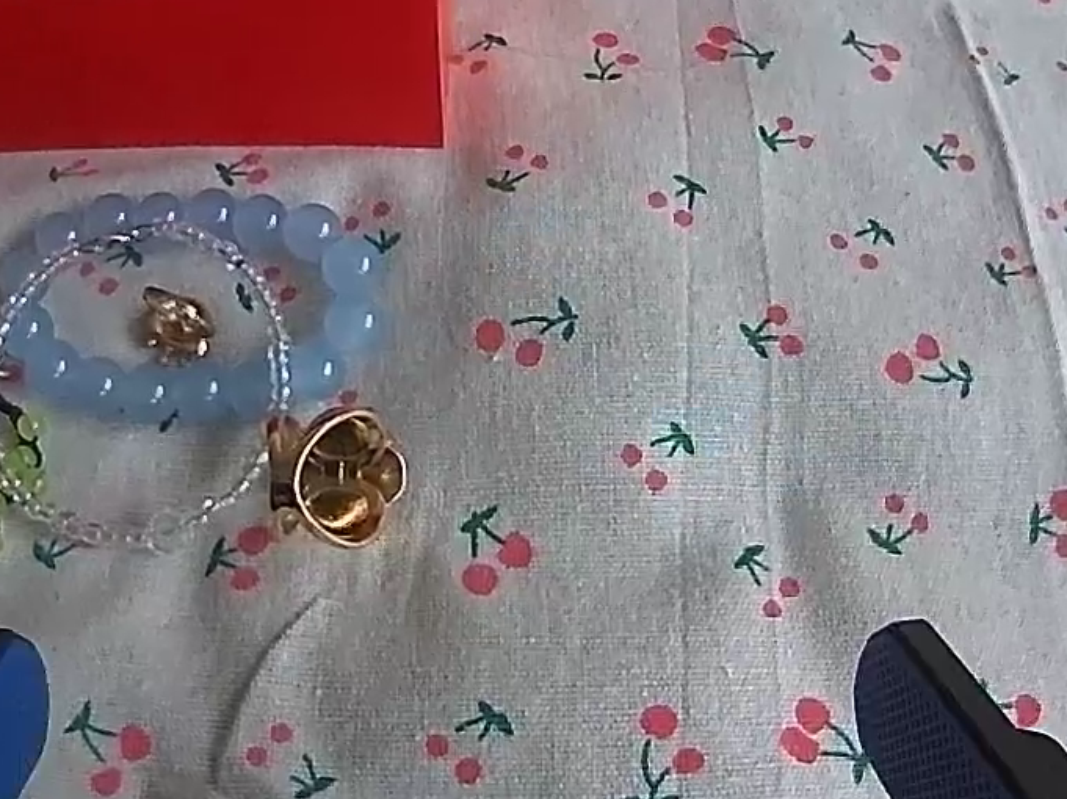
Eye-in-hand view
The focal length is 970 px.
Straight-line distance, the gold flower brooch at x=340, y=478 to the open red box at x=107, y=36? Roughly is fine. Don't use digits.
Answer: ten centimetres
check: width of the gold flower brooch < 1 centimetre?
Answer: no
